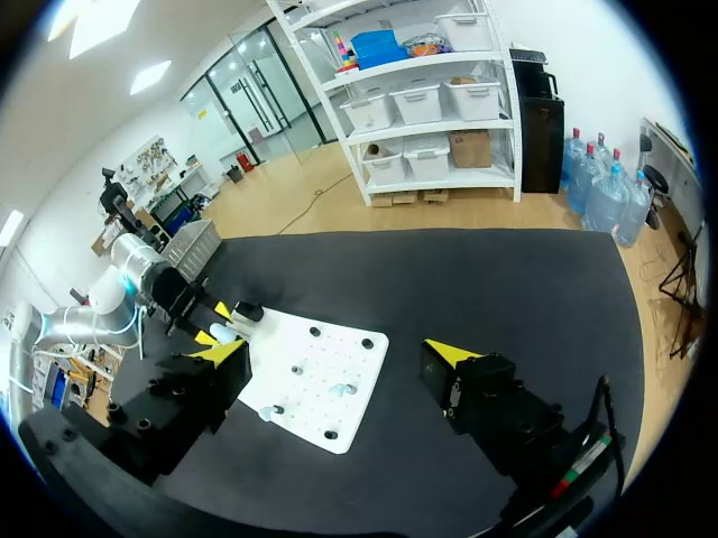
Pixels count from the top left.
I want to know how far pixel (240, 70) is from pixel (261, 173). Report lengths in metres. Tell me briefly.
A string stretched from pixel (240, 70) to pixel (261, 173) would measure 1.868 m.
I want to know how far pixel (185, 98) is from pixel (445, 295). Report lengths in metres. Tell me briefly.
A string stretched from pixel (185, 98) to pixel (445, 295) would measure 4.944 m.
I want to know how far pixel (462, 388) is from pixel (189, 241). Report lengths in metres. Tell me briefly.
A string stretched from pixel (462, 388) to pixel (189, 241) would measure 0.913 m.
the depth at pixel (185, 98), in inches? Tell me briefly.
In camera coordinates, pixel (185, 98) has a depth of 109.8 in.
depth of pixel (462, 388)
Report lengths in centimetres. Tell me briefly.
The camera sees pixel (462, 388) at a depth of 6.4 cm.
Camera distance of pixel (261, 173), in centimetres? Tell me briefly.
Pixel (261, 173) appears at a camera distance of 354.2 cm.
